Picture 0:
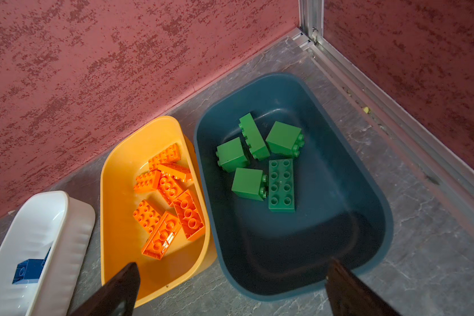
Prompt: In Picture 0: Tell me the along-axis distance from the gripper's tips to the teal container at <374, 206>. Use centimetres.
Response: Approx. 7.7 cm.

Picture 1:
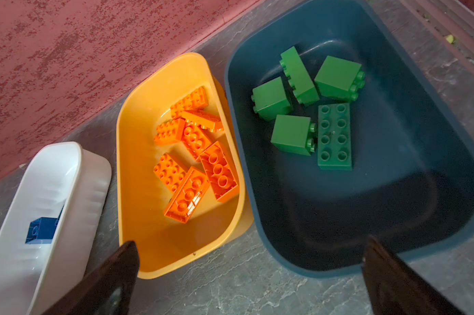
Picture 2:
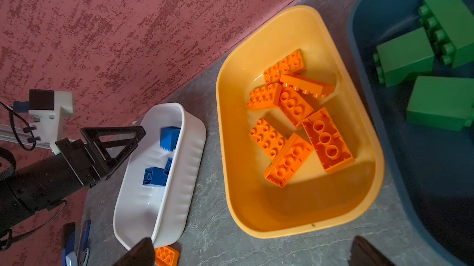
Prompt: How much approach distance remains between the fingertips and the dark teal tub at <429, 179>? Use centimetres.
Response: The dark teal tub at <429, 179>: 8.0 cm.

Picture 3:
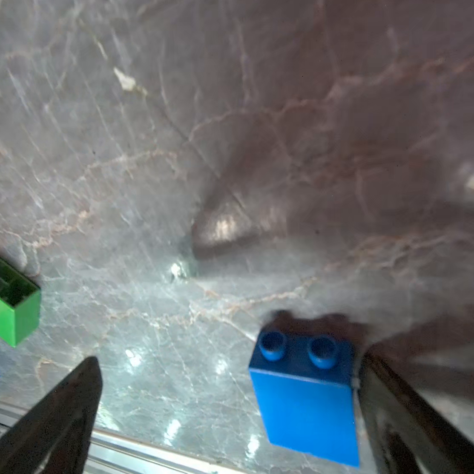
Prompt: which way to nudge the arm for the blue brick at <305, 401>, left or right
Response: Confirmed: right.

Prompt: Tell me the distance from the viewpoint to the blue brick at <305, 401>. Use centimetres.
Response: Roughly 9.4 cm.

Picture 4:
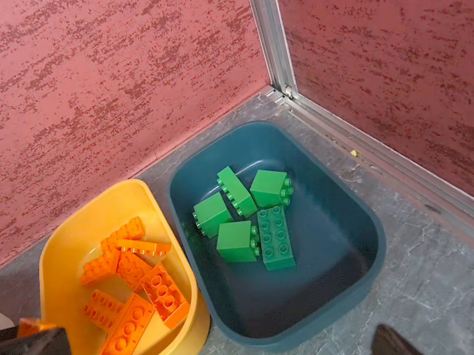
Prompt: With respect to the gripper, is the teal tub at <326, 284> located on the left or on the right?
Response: Hmm, right.

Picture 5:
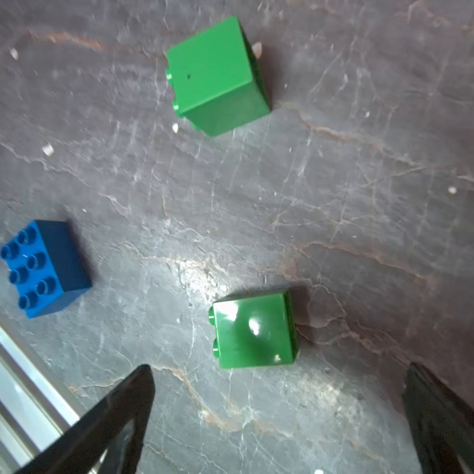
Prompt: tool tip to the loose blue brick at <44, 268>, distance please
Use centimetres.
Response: The loose blue brick at <44, 268> is 15.6 cm away.

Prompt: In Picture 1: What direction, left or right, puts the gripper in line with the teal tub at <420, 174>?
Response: Pretty sure it's right.

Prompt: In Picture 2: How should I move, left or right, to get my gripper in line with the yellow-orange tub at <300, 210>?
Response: Easy: right.

